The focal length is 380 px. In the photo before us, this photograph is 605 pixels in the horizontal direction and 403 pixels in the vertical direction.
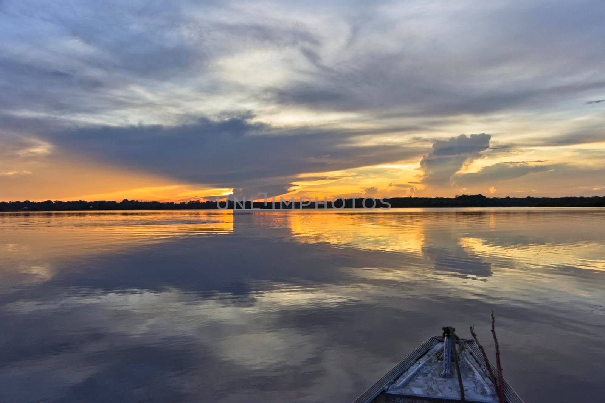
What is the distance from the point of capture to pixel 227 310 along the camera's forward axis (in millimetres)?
10570

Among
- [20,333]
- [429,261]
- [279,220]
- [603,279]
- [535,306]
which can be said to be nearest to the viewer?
[20,333]

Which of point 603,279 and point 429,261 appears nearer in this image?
point 603,279

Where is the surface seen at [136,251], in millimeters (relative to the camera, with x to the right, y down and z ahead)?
(-10352, 3092, 23688)

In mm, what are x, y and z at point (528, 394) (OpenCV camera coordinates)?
(3657, 3121, 6141)

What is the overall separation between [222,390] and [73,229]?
148ft

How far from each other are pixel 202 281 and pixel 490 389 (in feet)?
37.8

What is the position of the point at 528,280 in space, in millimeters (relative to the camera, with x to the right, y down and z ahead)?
(8262, 2895, 13898)

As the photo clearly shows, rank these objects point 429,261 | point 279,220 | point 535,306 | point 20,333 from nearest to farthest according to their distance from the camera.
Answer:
point 20,333 → point 535,306 → point 429,261 → point 279,220

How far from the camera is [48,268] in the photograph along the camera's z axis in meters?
17.7

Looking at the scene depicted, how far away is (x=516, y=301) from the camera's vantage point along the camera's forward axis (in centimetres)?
1122

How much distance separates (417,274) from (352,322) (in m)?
6.87

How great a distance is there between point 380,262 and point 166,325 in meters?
11.3

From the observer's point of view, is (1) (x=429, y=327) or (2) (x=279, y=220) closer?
(1) (x=429, y=327)

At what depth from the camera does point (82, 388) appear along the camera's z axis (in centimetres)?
637

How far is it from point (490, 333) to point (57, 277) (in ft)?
52.1

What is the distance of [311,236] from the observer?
3372 cm

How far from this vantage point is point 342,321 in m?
9.45

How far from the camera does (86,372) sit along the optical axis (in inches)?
272

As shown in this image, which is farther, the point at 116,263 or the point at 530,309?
the point at 116,263

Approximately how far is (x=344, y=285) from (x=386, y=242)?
1415 cm

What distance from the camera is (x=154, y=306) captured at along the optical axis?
11070 mm

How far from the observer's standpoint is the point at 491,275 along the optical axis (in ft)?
48.9
